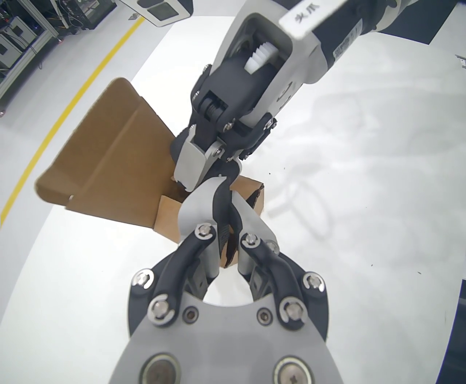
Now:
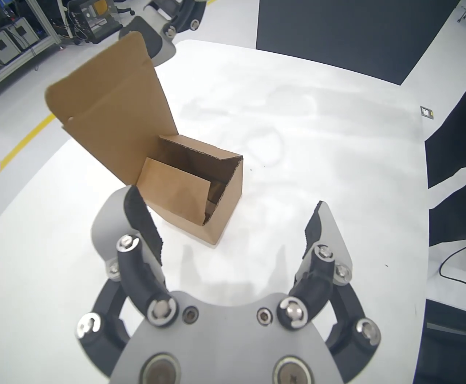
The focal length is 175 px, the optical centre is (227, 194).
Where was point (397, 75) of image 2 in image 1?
[428, 27]
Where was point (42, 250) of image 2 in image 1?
[79, 268]
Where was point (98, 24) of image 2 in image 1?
[91, 8]
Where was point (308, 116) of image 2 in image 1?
[332, 99]
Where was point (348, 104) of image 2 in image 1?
[379, 79]
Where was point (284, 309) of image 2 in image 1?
on the gripper
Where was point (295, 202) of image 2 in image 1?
[319, 208]
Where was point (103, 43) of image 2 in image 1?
[100, 27]
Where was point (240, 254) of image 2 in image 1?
hidden
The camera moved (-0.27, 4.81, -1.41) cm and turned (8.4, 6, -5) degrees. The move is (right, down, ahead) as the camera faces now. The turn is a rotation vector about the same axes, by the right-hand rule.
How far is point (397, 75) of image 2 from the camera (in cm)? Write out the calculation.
Match in image 1: (428, 27)
Lens distortion: too large to triangulate
Depth ≈ 71.4 cm
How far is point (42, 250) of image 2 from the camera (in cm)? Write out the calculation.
Match in image 1: (79, 268)
Lens distortion: too large to triangulate
Depth ≈ 22.6 cm
